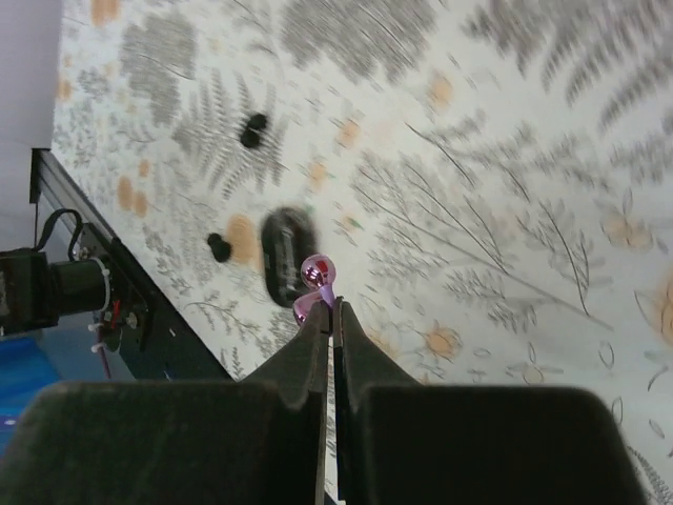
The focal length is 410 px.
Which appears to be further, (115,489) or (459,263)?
(459,263)

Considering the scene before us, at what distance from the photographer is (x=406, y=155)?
230mm

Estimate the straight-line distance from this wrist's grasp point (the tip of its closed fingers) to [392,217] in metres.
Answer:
0.106

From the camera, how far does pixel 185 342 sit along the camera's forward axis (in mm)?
406

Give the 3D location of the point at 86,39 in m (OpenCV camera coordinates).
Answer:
(-0.306, -0.266, 0.500)

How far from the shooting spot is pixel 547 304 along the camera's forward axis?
7.48 inches

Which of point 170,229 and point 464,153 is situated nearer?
point 464,153

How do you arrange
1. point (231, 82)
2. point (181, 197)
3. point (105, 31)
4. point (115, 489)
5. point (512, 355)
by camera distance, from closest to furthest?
point (115, 489), point (512, 355), point (231, 82), point (181, 197), point (105, 31)

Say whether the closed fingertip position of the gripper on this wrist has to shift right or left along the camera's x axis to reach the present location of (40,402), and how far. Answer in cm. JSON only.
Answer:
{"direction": "left", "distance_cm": 2.3}

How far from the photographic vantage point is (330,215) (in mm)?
270

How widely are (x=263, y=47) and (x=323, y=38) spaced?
0.192 ft

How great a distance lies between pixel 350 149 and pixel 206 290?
0.197m

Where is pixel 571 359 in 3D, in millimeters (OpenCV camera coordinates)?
(106, 46, 185)

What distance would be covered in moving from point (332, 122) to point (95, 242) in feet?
1.318

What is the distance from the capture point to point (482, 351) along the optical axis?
212 mm

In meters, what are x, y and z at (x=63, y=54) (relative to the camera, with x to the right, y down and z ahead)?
(-0.370, -0.274, 0.552)

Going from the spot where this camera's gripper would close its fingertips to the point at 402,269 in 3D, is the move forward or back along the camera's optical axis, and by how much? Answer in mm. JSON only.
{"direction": "forward", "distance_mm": 90}

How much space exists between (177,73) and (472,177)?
0.300 metres

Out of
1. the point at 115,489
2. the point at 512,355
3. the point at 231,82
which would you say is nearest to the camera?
the point at 115,489

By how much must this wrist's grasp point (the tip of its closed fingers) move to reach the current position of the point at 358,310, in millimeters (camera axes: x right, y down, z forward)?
(15, 15, 113)

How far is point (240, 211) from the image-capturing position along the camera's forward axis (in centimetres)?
33.1

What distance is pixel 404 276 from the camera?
238mm

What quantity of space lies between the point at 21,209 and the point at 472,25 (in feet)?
2.484

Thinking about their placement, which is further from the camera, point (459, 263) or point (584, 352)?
point (459, 263)

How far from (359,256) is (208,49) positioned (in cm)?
22.6

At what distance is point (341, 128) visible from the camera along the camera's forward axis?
259 mm

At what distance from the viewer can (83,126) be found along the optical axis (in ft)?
1.730
